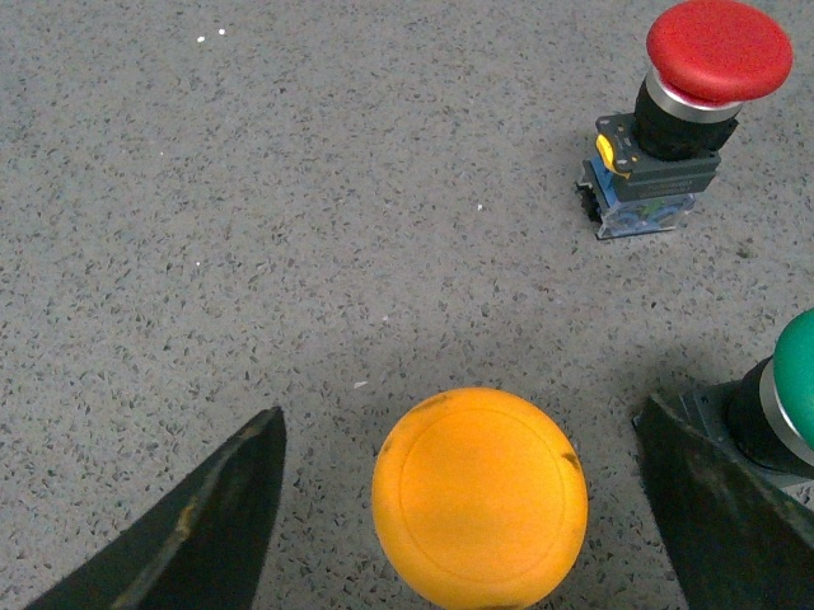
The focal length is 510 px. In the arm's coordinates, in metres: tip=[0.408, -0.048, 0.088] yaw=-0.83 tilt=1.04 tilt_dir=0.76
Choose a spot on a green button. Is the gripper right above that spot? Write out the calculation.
Green button: at (795, 343)
Spot straight below the gripper: (450, 419)
Error right in the picture ≈ 0.072 m
Error up in the picture ≈ 0.015 m
Picture right, in the arm's axes = (cos(yaw), sin(yaw)) = (cos(-0.83), sin(-0.83)) = (0.675, -0.738)
Picture up, in the arm's axes = (-sin(yaw), cos(yaw)) = (0.738, 0.675)
Move = error right × picture right + error up × picture up = 0.072 × (0.675, -0.738) + 0.015 × (0.738, 0.675) = (0.060, -0.043) m
New position = tip + move = (0.408, -0.048) + (0.060, -0.043) = (0.468, -0.091) m
Distance to move = √(0.060² + (-0.043)²) = 0.074 m
Lined up (within 0.02 m)? 0.074 ≥ 0.02, so no
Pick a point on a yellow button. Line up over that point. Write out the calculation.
Yellow button: at (481, 496)
Spot straight below the gripper: (450, 419)
Error right in the picture ≈ 0.004 m
Error up in the picture ≈ -0.016 m
Picture right, in the arm's axes = (cos(yaw), sin(yaw)) = (cos(-0.83), sin(-0.83)) = (0.675, -0.738)
Picture up, in the arm's axes = (-sin(yaw), cos(yaw)) = (0.738, 0.675)
Move = error right × picture right + error up × picture up = 0.004 × (0.675, -0.738) + (-0.016) × (0.738, 0.675) = (-0.009, -0.014) m
New position = tip + move = (0.408, -0.048) + (-0.009, -0.014) = (0.399, -0.062) m
Distance to move = √((-0.009)² + (-0.014)²) = 0.017 m
Lined up already (within 0.02 m)? 0.017 < 0.02, so yes
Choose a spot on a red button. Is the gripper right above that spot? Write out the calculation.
Red button: at (721, 51)
Spot straight below the gripper: (450, 419)
Error right in the picture ≈ 0.078 m
Error up in the picture ≈ 0.101 m
Picture right, in the arm's axes = (cos(yaw), sin(yaw)) = (cos(-0.83), sin(-0.83)) = (0.675, -0.738)
Picture up, in the arm's axes = (-sin(yaw), cos(yaw)) = (0.738, 0.675)
Move = error right × picture right + error up × picture up = 0.078 × (0.675, -0.738) + 0.101 × (0.738, 0.675) = (0.127, 0.011) m
New position = tip + move = (0.408, -0.048) + (0.127, 0.011) = (0.535, -0.037) m
Distance to move = √(0.127² + 0.011²) = 0.127 m
Lined up (within 0.02 m)? 0.127 ≥ 0.02, so no
